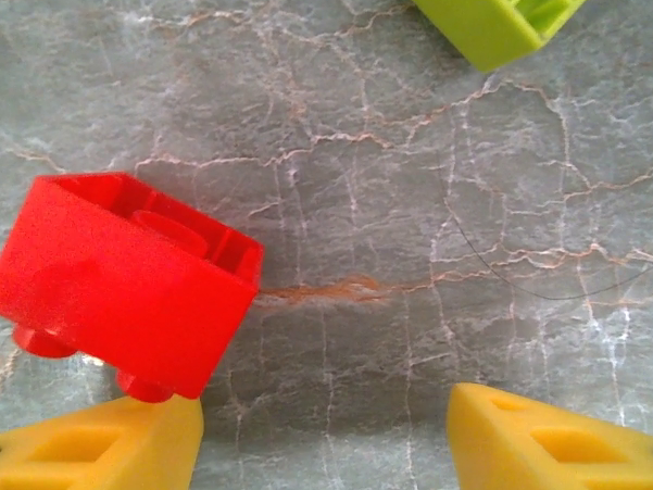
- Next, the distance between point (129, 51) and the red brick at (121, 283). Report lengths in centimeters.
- roughly 5.0 centimeters
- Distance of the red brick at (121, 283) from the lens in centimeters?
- roughly 5.2 centimeters
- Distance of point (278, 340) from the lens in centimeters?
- roughly 9.2 centimeters
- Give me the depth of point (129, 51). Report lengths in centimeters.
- roughly 7.8 centimeters
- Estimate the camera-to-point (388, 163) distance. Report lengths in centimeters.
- roughly 8.8 centimeters
